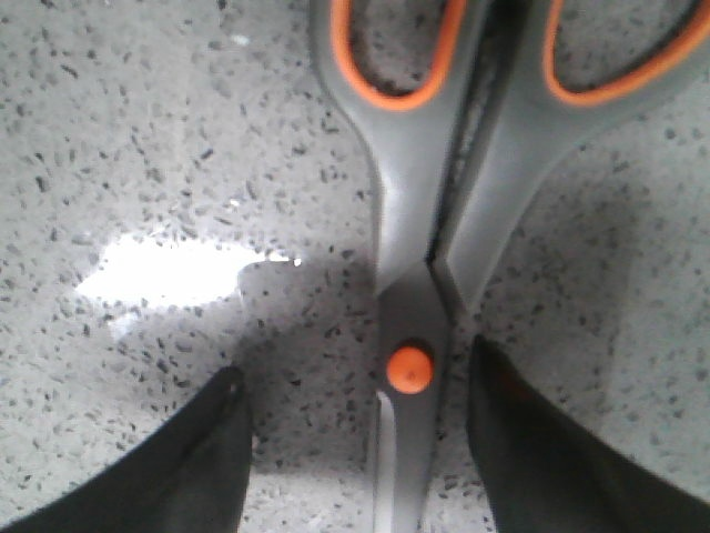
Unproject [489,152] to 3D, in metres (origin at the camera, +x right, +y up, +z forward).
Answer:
(0.028, 0.021, 0.111)

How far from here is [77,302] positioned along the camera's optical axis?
0.124m

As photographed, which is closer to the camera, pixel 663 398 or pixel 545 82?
pixel 545 82

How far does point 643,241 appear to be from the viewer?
0.120 m

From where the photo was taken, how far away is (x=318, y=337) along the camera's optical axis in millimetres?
125

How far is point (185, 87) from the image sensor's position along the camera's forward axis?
0.114m

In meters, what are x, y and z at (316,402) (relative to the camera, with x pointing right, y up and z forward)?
(-0.008, -0.035, 0.128)

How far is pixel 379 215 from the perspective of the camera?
4.53 inches

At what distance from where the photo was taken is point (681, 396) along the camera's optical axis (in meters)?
0.126

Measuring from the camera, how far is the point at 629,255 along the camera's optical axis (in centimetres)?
12.0

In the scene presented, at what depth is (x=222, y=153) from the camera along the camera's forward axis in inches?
4.61

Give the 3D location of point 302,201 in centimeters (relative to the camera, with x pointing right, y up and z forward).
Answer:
(-1.1, 1.1, 11.9)

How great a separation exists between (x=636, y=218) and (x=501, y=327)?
0.037m

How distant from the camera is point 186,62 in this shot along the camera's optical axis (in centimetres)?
11.4

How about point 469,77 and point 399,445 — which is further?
point 399,445

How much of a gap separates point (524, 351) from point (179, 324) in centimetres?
7.9

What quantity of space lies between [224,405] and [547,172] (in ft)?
0.255

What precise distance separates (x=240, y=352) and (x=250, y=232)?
2.8cm

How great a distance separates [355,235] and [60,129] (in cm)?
6.6

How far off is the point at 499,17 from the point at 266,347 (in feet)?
0.278
